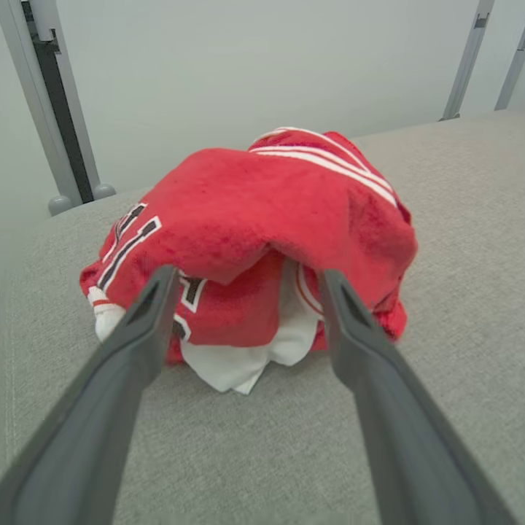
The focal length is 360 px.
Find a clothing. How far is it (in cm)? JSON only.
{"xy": [262, 211], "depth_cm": 14.7}
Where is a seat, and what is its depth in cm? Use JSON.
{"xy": [516, 292], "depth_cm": 27.5}
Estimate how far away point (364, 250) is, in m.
0.172
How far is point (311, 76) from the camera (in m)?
0.793
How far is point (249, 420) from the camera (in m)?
0.200
